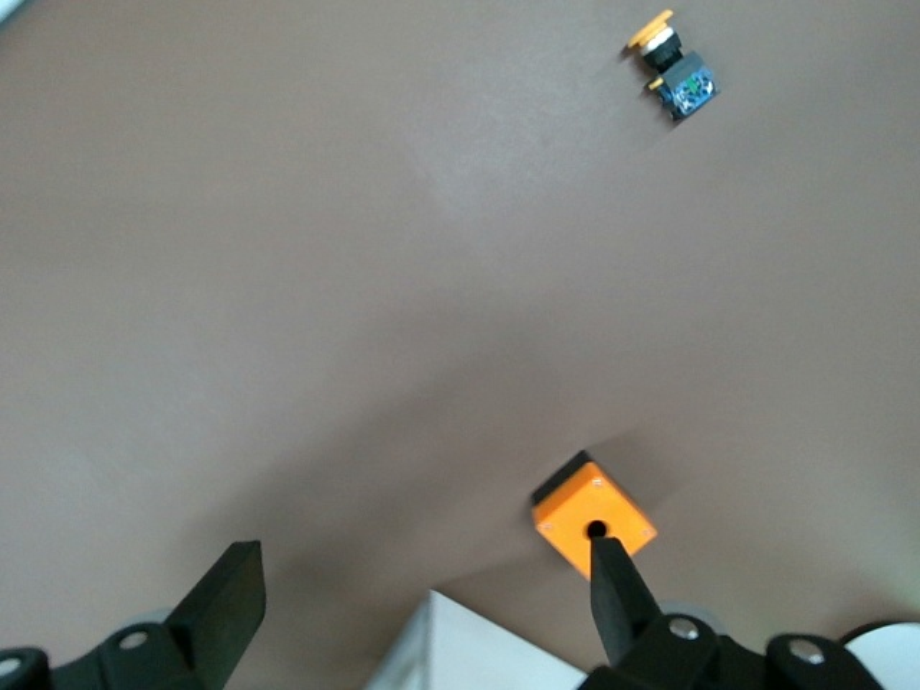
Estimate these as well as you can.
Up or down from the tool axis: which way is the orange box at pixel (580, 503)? down
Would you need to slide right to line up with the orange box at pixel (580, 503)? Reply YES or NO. YES
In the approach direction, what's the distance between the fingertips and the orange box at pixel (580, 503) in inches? 11.9 in
